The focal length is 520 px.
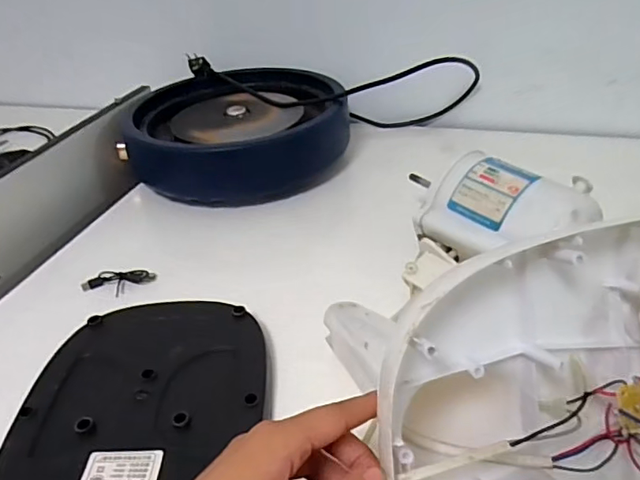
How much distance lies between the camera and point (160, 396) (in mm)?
391

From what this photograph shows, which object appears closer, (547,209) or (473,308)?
(473,308)

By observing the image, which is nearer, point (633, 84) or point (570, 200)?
point (570, 200)

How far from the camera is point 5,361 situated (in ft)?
1.666

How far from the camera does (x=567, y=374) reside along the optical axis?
288 mm

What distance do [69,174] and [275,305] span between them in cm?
37.1

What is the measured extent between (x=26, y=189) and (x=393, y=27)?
925 mm

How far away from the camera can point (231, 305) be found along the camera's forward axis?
0.461 meters

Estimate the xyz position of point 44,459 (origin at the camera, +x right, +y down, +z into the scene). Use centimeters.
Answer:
(-18.5, 14.7, 34.7)

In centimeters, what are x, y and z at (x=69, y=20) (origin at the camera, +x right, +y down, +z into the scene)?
(-75.0, -65.4, 154.5)

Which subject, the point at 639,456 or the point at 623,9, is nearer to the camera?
the point at 639,456

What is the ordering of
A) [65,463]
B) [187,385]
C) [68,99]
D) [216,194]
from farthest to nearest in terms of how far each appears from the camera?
[68,99], [216,194], [187,385], [65,463]

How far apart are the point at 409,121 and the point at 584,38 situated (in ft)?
0.844

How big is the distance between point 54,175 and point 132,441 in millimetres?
432

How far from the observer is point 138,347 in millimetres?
426

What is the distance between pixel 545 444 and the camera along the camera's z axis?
300mm

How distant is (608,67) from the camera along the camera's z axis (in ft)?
2.374

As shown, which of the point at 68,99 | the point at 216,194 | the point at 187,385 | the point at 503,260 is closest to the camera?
the point at 503,260

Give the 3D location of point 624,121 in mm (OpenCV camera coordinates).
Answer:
(425, -165, 742)

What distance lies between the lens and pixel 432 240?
49.4cm

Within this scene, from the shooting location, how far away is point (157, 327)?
444 mm

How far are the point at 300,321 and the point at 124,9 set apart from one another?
1534 millimetres

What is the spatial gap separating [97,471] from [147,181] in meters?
0.400
